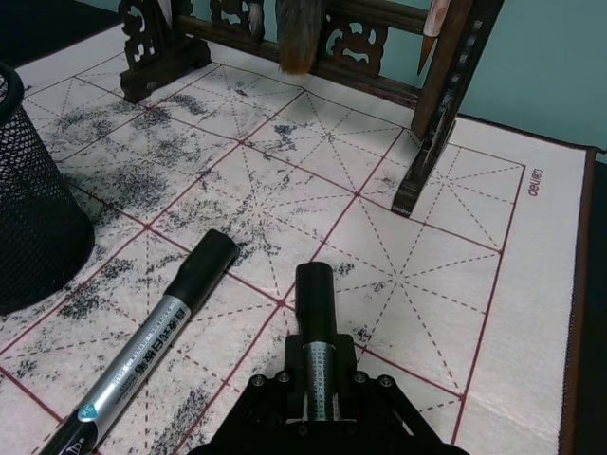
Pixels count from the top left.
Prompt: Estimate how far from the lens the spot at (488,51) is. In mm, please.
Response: 311 mm.

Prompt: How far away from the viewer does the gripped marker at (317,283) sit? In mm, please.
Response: 173 mm.

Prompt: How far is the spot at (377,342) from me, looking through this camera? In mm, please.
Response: 195 mm.

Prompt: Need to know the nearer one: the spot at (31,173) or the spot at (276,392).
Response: The spot at (276,392).

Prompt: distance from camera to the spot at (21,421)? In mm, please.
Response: 163 mm.

